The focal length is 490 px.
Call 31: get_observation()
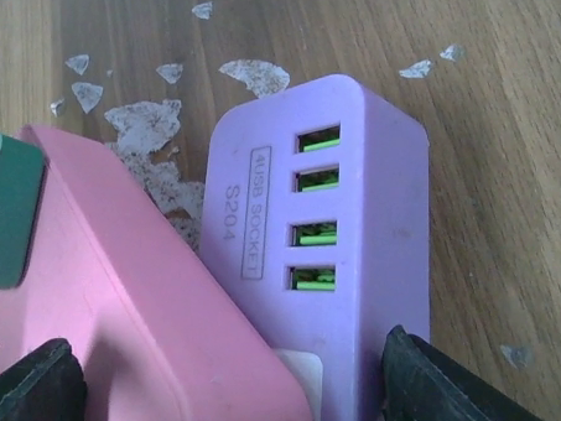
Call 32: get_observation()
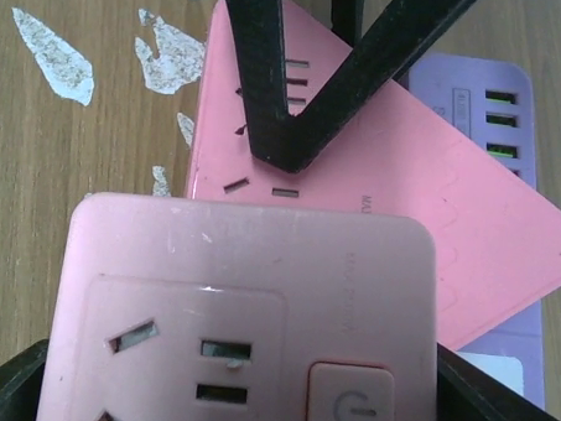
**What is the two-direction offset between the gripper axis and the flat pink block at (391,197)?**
Right 5 centimetres; up 1 centimetre

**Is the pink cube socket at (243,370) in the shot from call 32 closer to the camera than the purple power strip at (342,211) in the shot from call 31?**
Yes

